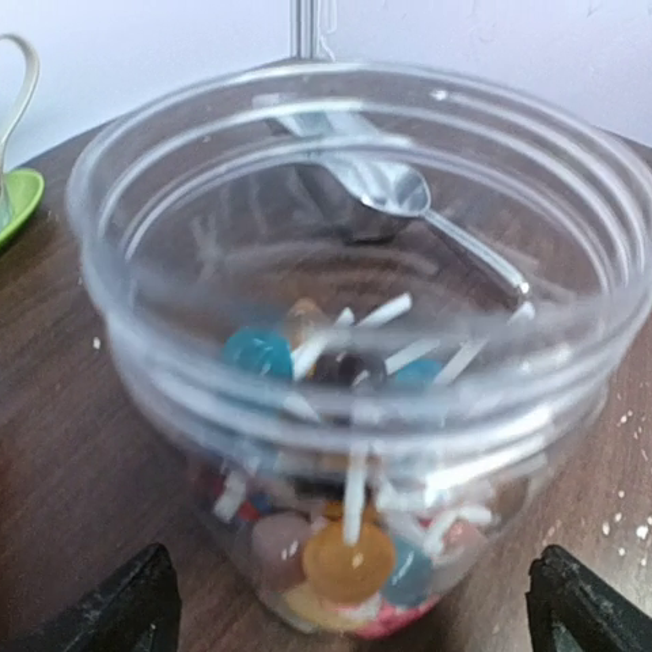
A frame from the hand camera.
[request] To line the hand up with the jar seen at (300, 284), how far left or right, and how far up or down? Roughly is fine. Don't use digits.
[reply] left: twenty-six millimetres, up: twenty-two millimetres
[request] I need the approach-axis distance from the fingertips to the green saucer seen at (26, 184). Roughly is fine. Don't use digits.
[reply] two hundred twenty-four millimetres
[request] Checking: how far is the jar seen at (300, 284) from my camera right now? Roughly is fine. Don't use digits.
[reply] two hundred fifteen millimetres
